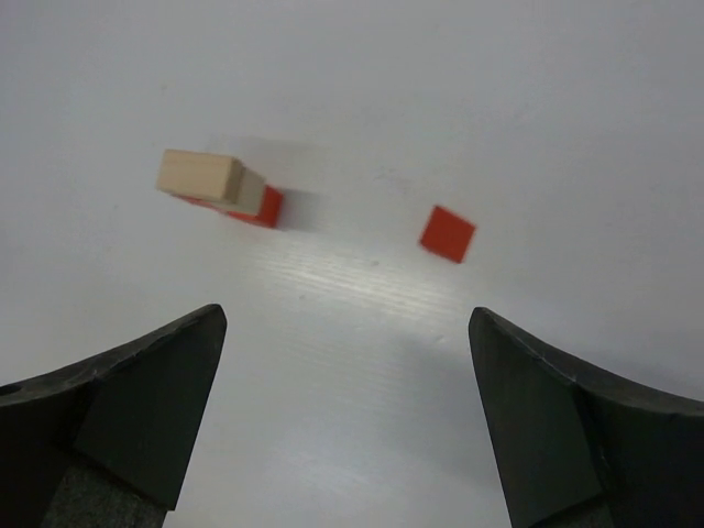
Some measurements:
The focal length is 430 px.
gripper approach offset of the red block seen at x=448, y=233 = 13.1 centimetres
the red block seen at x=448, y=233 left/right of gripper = Right
